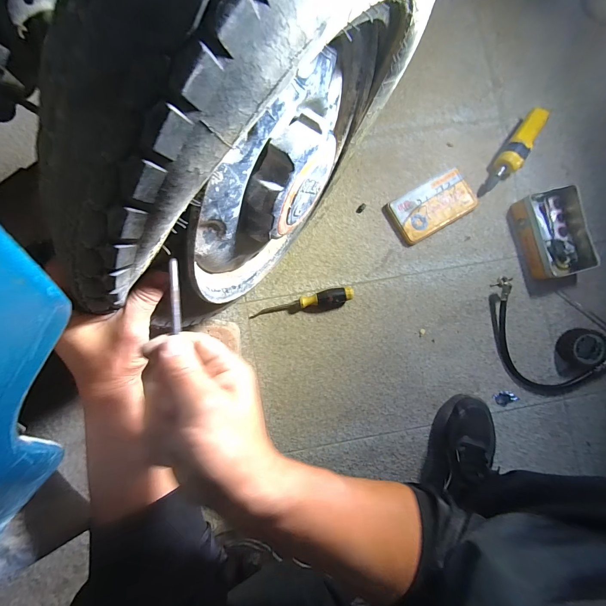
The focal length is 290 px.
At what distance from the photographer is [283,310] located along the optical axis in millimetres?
565

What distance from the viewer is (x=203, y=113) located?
0.126m

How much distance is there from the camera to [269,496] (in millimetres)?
182

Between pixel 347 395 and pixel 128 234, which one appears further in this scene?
pixel 347 395

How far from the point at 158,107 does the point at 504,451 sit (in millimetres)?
733

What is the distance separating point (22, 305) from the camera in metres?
0.090

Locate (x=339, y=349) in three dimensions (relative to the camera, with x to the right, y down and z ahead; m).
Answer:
(0.073, 0.092, 0.565)

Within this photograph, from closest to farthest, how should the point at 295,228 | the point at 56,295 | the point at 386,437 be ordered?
the point at 56,295
the point at 295,228
the point at 386,437

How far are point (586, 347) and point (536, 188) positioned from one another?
0.327 m

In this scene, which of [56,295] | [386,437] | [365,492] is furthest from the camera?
[386,437]

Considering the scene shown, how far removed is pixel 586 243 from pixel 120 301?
769 millimetres

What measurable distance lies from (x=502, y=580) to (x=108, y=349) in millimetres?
326

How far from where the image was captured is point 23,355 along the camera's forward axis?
3.92 inches

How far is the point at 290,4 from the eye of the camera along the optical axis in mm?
121

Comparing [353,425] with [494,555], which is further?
[353,425]

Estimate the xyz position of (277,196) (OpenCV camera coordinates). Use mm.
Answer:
(-24, -102, 273)

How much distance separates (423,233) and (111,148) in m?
0.554

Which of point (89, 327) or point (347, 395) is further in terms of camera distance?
point (347, 395)

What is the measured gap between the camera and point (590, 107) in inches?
25.40

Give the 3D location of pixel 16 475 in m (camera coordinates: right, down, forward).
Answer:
(-0.137, 0.083, 0.137)

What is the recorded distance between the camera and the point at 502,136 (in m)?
0.599

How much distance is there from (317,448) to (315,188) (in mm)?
465

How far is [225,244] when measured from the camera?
294 millimetres
